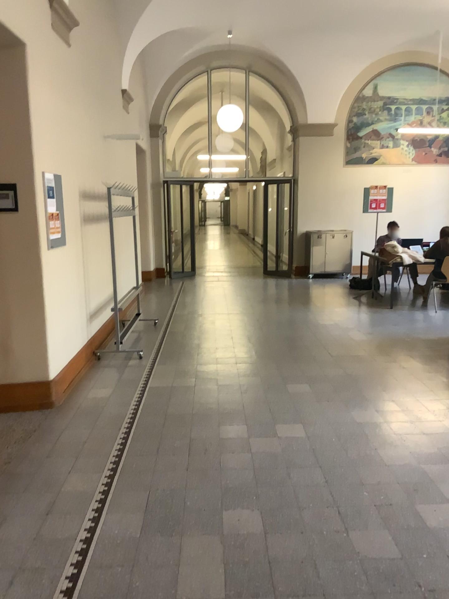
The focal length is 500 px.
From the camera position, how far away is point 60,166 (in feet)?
13.6

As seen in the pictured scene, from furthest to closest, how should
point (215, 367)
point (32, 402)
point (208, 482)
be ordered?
point (215, 367) > point (32, 402) > point (208, 482)

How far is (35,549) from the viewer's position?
2.28m

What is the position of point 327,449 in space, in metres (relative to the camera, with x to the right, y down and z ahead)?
(0.66, 1.00, 3.17)

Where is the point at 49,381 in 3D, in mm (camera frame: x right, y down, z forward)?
(-1366, 693, 3900)

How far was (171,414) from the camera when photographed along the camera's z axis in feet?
12.2

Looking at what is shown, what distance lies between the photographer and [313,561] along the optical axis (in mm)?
2195

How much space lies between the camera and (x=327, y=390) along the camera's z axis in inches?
163

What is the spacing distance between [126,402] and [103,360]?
112 cm

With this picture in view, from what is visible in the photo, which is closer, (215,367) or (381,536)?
(381,536)

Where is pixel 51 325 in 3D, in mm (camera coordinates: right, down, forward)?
(-1362, 256, 3941)

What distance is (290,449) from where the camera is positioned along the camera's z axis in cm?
318

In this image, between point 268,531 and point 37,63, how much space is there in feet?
11.5

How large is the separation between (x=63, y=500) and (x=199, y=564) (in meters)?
0.88

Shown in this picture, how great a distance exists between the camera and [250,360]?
193 inches

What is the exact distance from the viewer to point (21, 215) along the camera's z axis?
3695mm

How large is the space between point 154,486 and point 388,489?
1.29 metres

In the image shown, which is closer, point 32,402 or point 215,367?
point 32,402

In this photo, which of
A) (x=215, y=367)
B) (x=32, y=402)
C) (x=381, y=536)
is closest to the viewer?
(x=381, y=536)

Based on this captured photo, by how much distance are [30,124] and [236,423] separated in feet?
8.57

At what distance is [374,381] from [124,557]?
2.77 metres

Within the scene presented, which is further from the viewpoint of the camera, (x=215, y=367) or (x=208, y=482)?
(x=215, y=367)

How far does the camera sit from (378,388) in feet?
13.7
